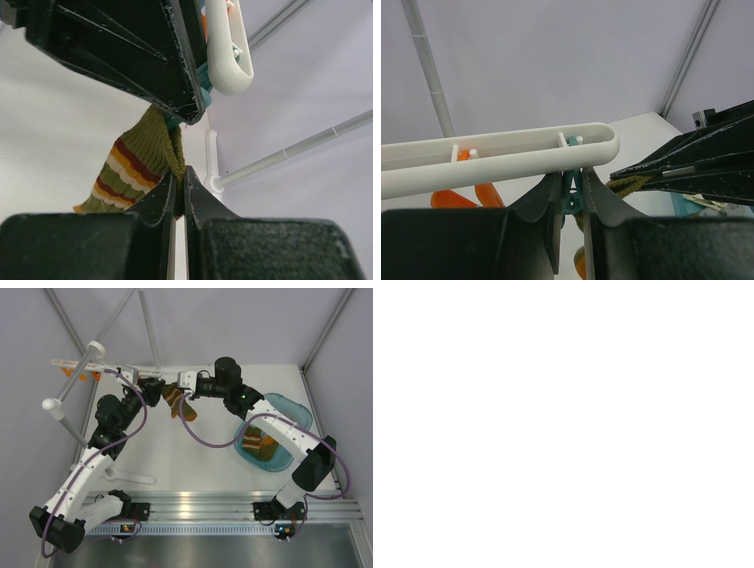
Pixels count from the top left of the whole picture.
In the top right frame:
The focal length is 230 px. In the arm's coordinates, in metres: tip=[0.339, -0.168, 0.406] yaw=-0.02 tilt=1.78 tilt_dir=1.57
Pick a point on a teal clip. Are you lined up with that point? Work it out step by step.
Teal clip: at (572, 195)
Spot straight below the gripper: (572, 169)
Offset right in the image ≈ 0.000 m
Offset up in the image ≈ -0.024 m
Image right, in the arm's axes = (cos(yaw), sin(yaw)) = (cos(-0.02), sin(-0.02)) = (1.000, -0.020)
Image up, in the arm's axes = (-sin(yaw), cos(yaw)) = (0.020, 1.000)
Move = offset right × image right + offset up × image up = 0.000 × (1.000, -0.020) + (-0.024) × (0.020, 1.000) = (0.000, -0.024) m
Target = tip + move = (0.339, -0.168) + (0.000, -0.024) = (0.339, -0.192) m
Length of the move = √(0.000² + (-0.024)²) = 0.024 m
Lined up (within 0.02 m)? 0.024 ≥ 0.02, so no
